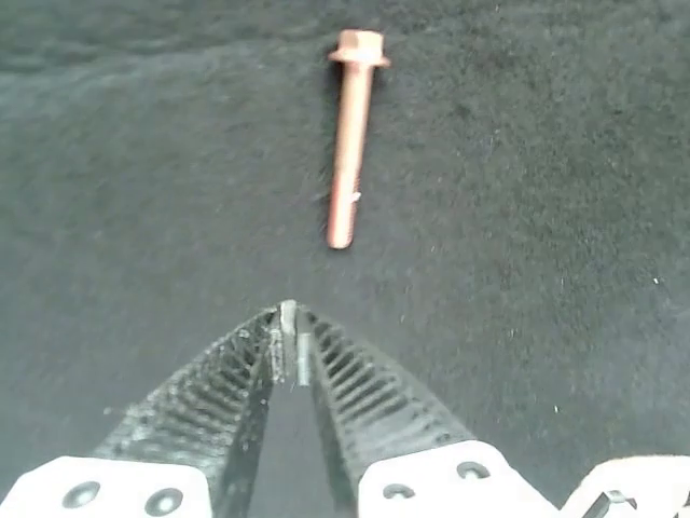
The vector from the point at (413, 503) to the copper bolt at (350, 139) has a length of 0.116 m.
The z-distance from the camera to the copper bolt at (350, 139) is 0.161 m.
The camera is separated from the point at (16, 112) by 0.156 m.
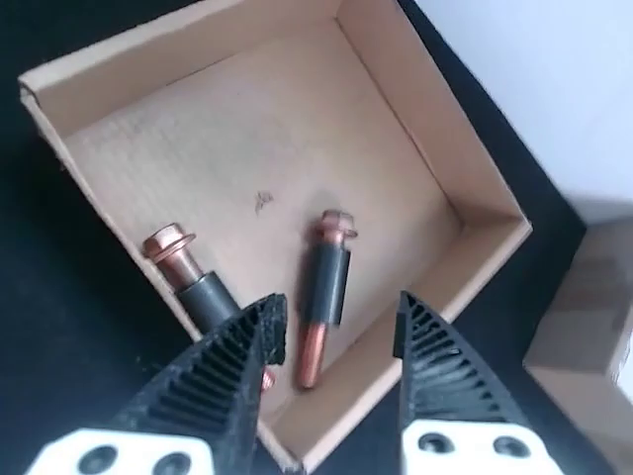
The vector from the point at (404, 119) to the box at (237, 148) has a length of 0.093 m.
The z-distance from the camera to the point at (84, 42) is 0.188 m.
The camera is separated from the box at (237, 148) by 0.204 m.
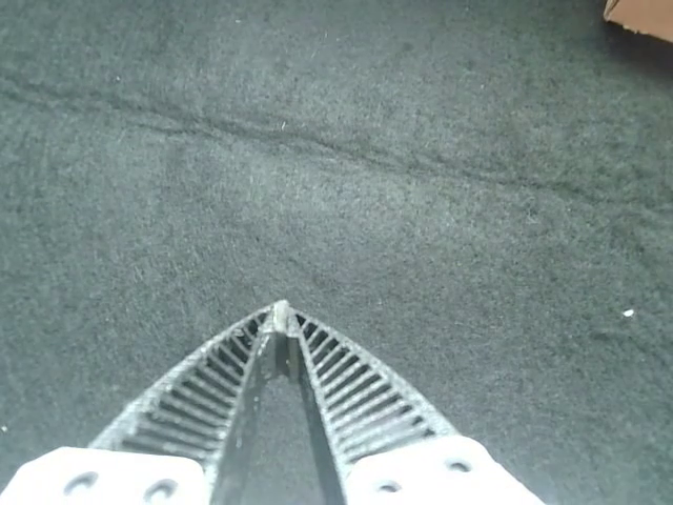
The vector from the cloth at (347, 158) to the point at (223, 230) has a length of 0.053 m.
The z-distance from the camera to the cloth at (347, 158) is 0.180 m.
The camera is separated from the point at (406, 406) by 0.090 m.
